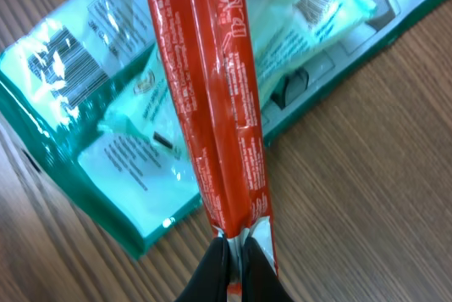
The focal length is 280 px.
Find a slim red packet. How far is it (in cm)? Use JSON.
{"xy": [201, 25], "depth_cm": 7.8}
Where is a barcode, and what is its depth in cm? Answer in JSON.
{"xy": [67, 59], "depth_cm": 15.0}
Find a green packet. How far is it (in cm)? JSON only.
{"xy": [54, 81], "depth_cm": 15.1}
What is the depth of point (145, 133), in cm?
12.7
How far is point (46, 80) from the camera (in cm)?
15.1
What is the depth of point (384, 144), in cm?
16.1
